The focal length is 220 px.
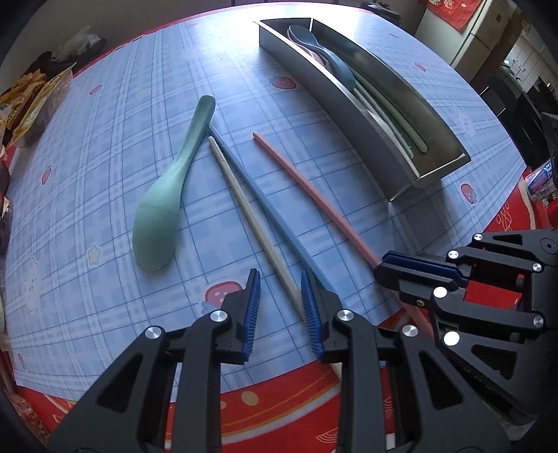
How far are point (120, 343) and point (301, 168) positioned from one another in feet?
0.627

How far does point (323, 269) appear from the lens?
0.438 feet

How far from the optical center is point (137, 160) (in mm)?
152

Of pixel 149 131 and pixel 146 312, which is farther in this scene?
pixel 149 131

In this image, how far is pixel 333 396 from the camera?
10.6 centimetres

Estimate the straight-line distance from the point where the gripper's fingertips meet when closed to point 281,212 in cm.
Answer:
4.4

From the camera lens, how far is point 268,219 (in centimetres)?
14.2

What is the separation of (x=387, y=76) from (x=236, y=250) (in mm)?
227

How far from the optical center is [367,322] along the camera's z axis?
0.231 ft

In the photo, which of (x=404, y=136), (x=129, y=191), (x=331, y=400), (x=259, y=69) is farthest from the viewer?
(x=259, y=69)

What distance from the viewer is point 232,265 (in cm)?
13.1

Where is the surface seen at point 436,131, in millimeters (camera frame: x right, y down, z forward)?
(148, -87, 148)

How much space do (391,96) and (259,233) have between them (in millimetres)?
200

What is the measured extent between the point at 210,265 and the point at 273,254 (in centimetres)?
4.1

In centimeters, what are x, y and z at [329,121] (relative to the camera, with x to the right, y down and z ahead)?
(4.5, -9.2, 17.4)

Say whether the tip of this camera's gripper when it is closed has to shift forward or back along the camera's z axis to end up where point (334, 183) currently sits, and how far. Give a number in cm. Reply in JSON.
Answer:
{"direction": "forward", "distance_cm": 2.3}

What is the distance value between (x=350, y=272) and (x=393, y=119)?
0.167m

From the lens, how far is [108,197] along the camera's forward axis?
14.1 centimetres

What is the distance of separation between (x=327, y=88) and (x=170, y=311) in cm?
20.8

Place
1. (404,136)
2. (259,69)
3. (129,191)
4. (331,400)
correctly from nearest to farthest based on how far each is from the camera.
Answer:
(331,400)
(129,191)
(404,136)
(259,69)

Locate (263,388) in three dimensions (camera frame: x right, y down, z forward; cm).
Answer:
(-1.0, 10.5, 10.7)

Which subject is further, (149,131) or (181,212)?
(149,131)

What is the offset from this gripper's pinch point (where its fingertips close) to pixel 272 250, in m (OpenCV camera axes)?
(-0.004, -0.018, 0.004)

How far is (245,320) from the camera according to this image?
7.7 centimetres

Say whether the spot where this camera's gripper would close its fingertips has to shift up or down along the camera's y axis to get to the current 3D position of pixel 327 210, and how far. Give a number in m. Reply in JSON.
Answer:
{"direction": "up", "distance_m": 0.044}

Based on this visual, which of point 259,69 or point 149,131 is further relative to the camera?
point 259,69

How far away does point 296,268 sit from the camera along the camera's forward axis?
0.133m
